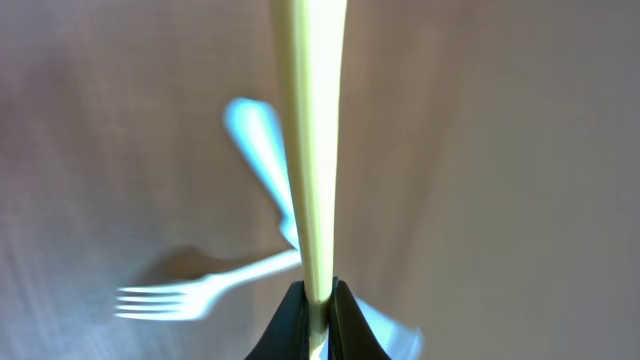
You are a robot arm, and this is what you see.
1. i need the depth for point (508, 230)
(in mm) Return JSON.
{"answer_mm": 482}
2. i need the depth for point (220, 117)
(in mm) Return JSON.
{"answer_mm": 168}
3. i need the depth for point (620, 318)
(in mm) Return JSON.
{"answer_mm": 419}
